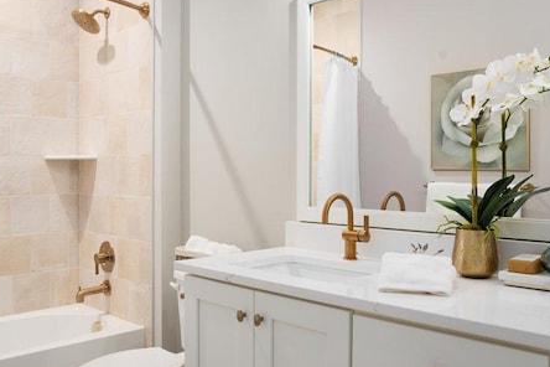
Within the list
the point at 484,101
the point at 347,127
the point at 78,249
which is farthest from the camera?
the point at 78,249

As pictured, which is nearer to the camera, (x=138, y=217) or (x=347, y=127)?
(x=347, y=127)

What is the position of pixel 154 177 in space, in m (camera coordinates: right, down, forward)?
(-0.59, -0.03, 2.57)

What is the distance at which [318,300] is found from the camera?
1321mm

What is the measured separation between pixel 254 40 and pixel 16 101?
1479 mm

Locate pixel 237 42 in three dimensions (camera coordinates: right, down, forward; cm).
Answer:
(-17, -62, 231)

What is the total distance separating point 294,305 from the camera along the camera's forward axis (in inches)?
54.6

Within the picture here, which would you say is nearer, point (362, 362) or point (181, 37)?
point (362, 362)

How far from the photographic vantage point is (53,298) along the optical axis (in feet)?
9.99

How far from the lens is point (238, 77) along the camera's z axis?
7.58 ft

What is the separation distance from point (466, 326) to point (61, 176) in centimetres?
259

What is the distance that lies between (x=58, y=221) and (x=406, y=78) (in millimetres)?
2198

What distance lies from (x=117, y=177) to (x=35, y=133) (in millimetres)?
585

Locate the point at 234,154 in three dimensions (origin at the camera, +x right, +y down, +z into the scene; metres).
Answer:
(-0.18, -0.13, 2.35)

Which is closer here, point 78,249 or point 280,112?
point 280,112

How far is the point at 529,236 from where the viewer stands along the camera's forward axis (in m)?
1.50

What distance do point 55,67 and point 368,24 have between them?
198cm

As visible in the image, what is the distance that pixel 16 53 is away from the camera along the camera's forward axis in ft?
9.38

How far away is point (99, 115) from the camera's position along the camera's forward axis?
2.95m

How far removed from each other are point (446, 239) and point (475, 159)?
276mm

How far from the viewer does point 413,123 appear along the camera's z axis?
5.68 feet

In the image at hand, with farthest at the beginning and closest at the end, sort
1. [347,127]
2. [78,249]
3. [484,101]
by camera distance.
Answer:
[78,249] → [347,127] → [484,101]

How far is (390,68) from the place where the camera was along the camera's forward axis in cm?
178
